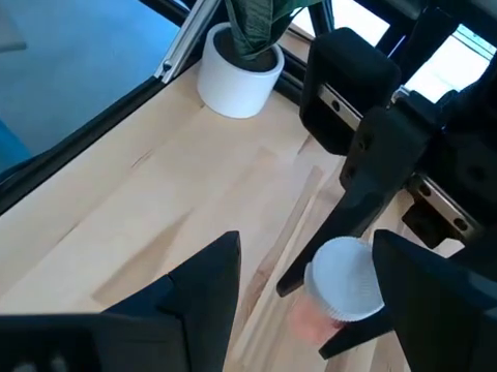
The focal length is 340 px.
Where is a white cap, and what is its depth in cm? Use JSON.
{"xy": [342, 287], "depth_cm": 10.2}
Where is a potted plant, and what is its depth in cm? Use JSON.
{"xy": [243, 56], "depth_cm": 39.1}
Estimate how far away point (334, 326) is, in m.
0.114
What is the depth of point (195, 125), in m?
0.405
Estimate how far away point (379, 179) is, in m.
0.134
